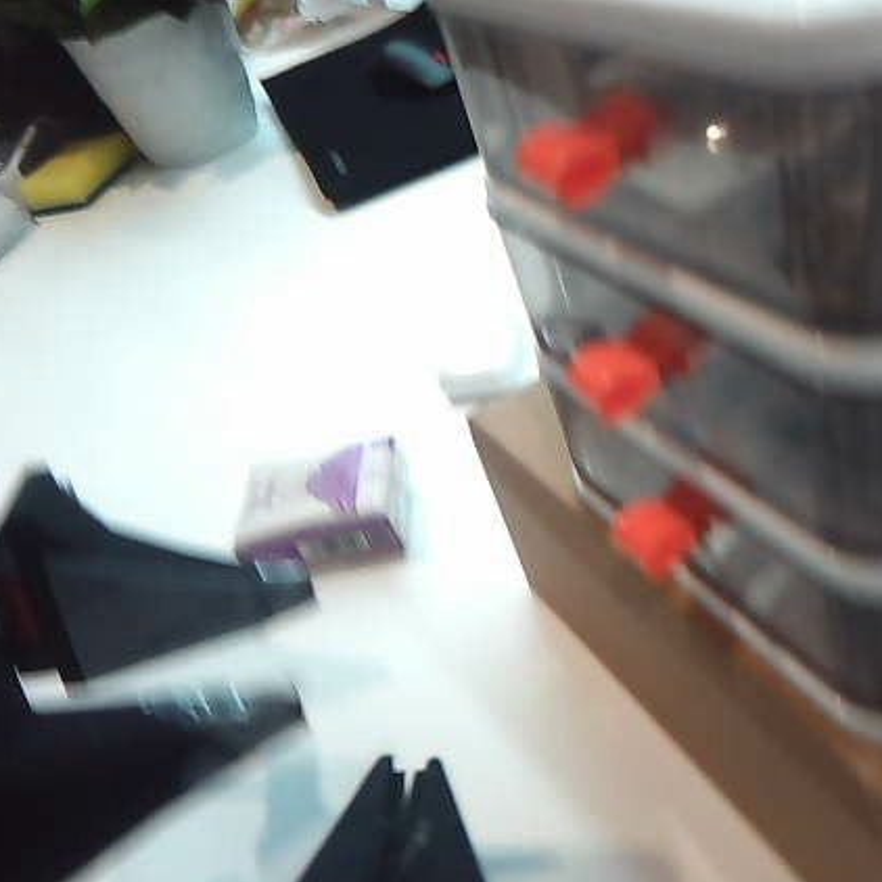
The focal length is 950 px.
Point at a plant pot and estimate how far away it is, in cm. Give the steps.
Pixel: (170, 76)
Edge pixels: (143, 19), (186, 164)
Size in pixels = sqrt((186 - 143)^2 + (164 - 19)^2) = 151 px
Real size ≈ 14.1 cm
Distance = focal length * real size / size in pixels = 950 * 14.1 / 151 = 88.7 cm
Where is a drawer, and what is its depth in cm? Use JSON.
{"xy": [797, 199], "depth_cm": 14.7}
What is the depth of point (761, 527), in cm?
20.2
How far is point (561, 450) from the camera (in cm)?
31.7
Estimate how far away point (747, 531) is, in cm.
21.3
